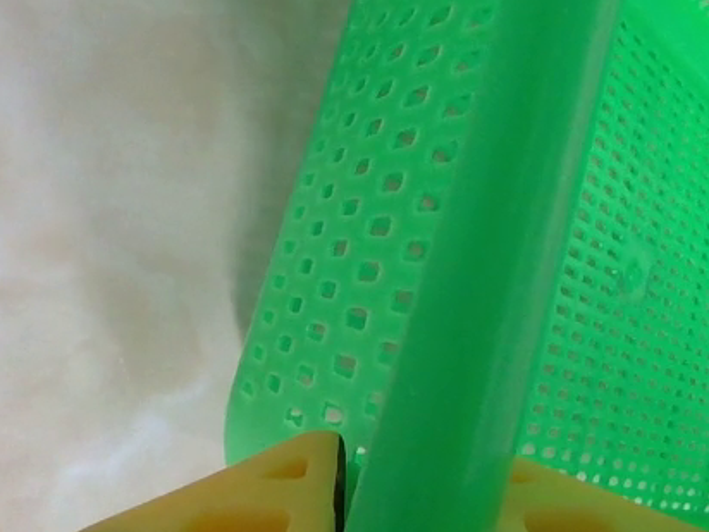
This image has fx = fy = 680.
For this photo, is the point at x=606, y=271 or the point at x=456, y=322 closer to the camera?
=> the point at x=456, y=322
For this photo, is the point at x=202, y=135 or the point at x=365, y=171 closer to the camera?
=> the point at x=365, y=171
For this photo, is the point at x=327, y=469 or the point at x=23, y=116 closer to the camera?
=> the point at x=327, y=469
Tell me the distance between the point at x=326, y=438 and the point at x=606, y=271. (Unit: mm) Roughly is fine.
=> 182 millimetres
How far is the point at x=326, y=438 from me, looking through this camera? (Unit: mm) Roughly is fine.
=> 91 millimetres
